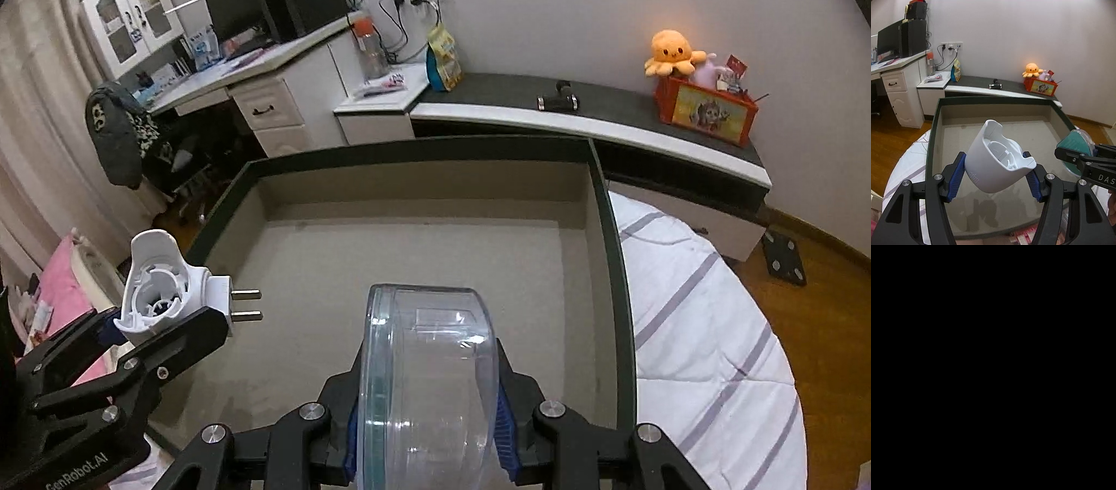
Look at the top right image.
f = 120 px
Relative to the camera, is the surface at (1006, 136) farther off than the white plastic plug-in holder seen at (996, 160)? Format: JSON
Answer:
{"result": true}
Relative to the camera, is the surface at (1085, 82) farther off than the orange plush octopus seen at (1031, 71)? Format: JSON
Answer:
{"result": true}
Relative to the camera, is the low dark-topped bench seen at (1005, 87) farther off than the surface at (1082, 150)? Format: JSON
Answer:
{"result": true}
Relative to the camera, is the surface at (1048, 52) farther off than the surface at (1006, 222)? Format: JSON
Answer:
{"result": true}
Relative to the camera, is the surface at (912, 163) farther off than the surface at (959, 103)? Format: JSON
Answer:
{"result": false}
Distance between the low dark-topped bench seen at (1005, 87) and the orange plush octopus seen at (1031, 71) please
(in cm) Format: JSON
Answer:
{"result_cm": 31.8}
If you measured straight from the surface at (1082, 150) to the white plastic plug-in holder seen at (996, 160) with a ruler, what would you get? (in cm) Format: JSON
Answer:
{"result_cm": 12.5}
